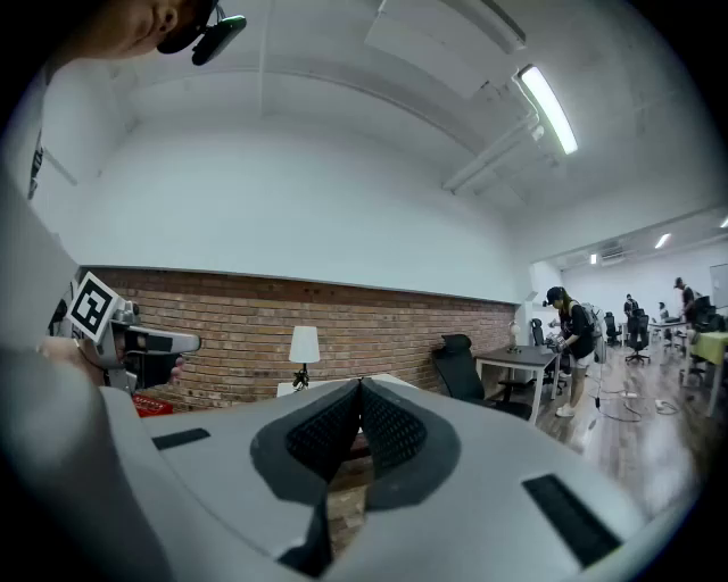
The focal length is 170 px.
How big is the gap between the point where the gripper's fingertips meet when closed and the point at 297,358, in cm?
77.4

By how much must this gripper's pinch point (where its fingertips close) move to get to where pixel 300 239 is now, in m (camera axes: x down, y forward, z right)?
(-0.427, 0.993, -0.412)

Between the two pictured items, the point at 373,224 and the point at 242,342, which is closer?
the point at 242,342

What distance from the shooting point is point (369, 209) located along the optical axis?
1.358 m

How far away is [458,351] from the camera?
1436 mm

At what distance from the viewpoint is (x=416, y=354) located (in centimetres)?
146.0

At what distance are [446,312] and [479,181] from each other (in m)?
2.052

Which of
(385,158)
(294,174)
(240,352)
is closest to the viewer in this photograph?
(240,352)

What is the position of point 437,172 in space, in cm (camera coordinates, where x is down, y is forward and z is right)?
(-161.6, 188.6, 98.7)

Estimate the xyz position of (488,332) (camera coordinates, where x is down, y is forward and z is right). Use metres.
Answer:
(0.503, 1.942, 1.657)

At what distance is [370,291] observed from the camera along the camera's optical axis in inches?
54.69

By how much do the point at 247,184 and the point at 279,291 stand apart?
2.771 feet

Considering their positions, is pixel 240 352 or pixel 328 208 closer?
pixel 240 352

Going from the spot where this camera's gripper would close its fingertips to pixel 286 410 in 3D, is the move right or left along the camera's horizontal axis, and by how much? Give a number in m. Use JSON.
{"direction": "left", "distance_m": 0.028}

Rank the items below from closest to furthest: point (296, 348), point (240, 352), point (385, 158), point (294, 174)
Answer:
point (296, 348), point (240, 352), point (294, 174), point (385, 158)

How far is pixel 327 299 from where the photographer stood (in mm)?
1248

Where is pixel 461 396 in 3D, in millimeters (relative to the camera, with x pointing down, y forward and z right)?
(822, 1156, 795)

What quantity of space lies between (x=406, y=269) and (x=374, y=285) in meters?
0.339

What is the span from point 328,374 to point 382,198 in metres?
1.539

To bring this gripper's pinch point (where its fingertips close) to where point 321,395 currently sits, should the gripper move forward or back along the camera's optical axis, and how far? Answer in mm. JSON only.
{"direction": "back", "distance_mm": 19}

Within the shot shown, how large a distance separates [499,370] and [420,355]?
63.20 inches

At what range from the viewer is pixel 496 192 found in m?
2.090

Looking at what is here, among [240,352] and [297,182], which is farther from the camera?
[297,182]

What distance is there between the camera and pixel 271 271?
997 millimetres

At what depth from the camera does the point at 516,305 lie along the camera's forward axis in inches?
89.85

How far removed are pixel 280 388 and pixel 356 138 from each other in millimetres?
2352

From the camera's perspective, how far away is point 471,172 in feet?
5.029
